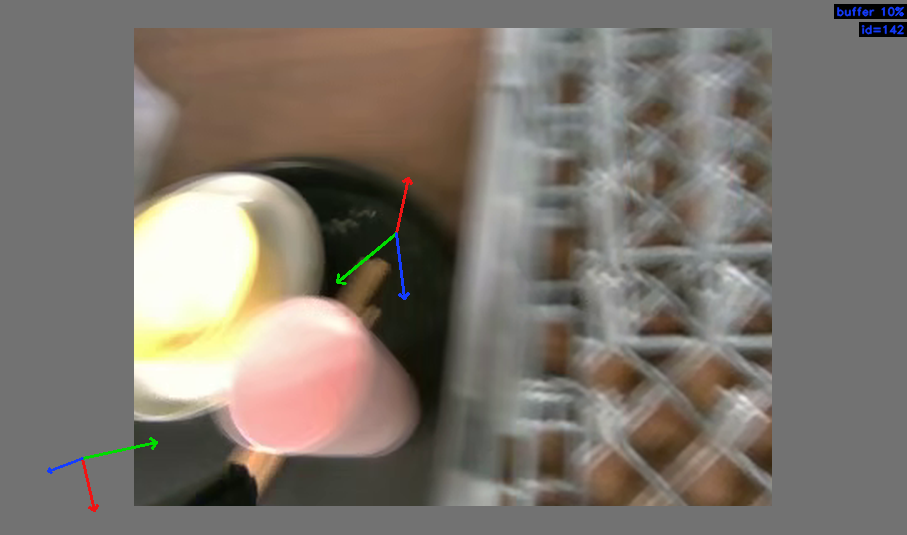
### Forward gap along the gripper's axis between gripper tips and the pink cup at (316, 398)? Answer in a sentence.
To be level with the pink cup at (316, 398), the gripper must still advance 13.6 centimetres.

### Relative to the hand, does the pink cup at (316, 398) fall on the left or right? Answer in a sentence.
To center on the pink cup at (316, 398), the arm must translate left.

